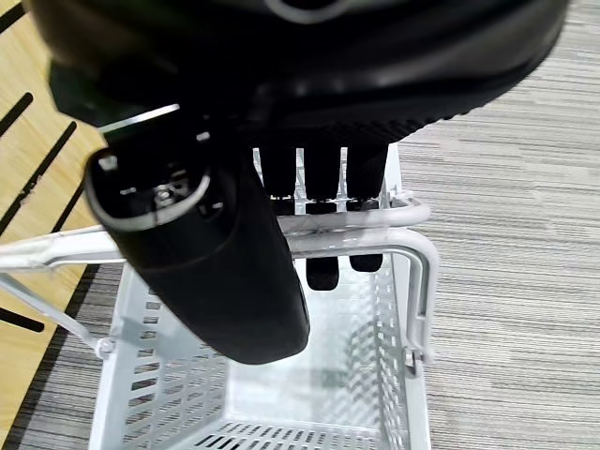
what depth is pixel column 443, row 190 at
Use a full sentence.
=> Pixel column 443, row 190 is at a depth of 793 millimeters.
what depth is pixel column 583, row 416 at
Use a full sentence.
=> Pixel column 583, row 416 is at a depth of 489 millimeters.
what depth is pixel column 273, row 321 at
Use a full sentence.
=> Pixel column 273, row 321 is at a depth of 82 millimeters.
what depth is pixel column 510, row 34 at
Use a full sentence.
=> Pixel column 510, row 34 is at a depth of 45 millimeters.
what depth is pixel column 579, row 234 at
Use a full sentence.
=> Pixel column 579, row 234 is at a depth of 698 millimeters.
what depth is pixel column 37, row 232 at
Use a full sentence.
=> Pixel column 37, row 232 is at a depth of 493 millimeters.
